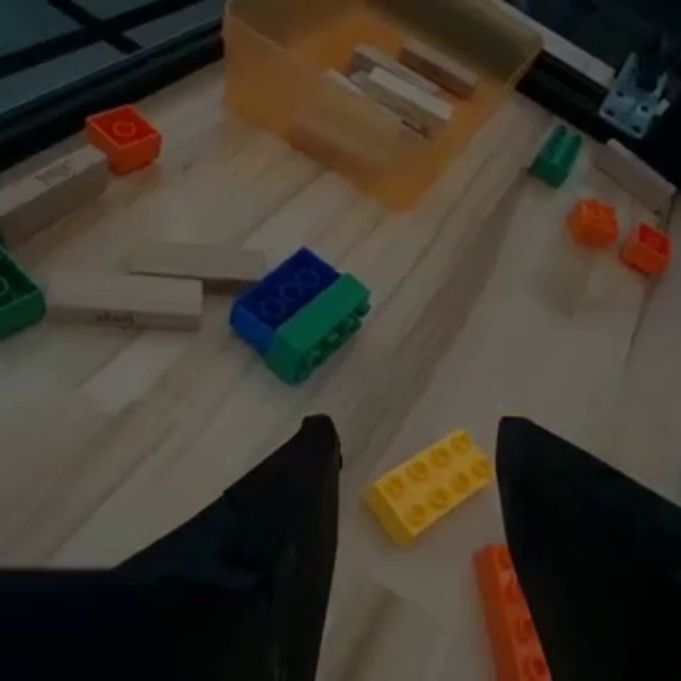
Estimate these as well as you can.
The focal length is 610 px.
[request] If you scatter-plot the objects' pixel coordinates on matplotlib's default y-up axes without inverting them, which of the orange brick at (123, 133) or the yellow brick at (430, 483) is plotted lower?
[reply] The orange brick.
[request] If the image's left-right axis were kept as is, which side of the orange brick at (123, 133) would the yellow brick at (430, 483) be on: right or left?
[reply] Right.
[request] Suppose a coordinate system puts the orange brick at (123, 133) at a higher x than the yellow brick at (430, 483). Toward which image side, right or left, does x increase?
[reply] Left.
